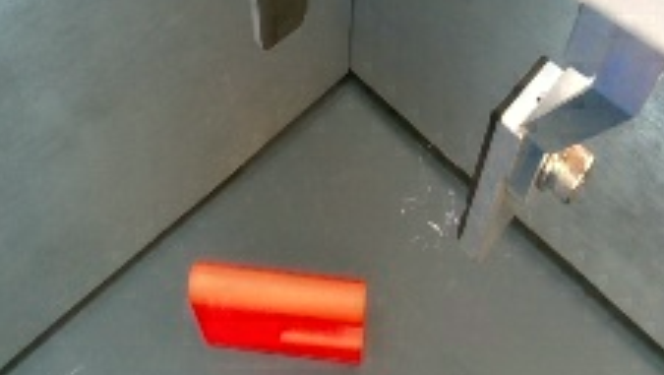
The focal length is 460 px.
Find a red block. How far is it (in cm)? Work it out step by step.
Position in the image: (234, 308)
Opposite edges: (189, 301), (365, 322)
Size in the image = sqrt((365 - 189)**2 + (322 - 301)**2) = 177 px
Actual size ~ 10.0 cm
Depth = focal length * actual size / size in the image = 460 * 10.0 / 177 = 26.0 cm
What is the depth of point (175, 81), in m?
0.33
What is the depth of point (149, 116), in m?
0.32
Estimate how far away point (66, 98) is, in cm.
29.6
